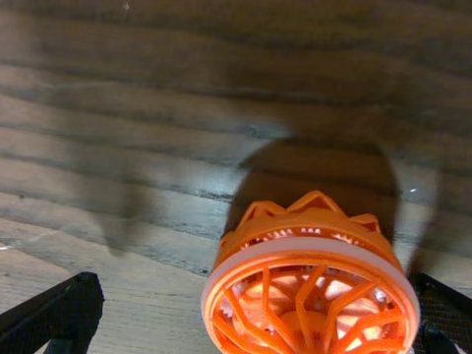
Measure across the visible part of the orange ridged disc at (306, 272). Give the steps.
Real span ≈ 4.3 cm
Opposite edges: (212, 272), (402, 272)
Span in pixels = 402 - 212 = 190 px
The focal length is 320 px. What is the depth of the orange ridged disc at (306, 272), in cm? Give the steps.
Distance from the camera = focal length · real span / span in pixels = 320 · 4.3 / 190 = 7.2 cm
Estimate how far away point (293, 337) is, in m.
0.069
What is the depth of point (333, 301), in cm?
7.1
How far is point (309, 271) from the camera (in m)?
0.070
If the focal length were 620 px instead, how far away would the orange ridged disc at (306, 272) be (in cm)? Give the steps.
Distance from the camera = focal length · real span / span in pixels = 620 · 4.3 / 190 = 14.0 cm
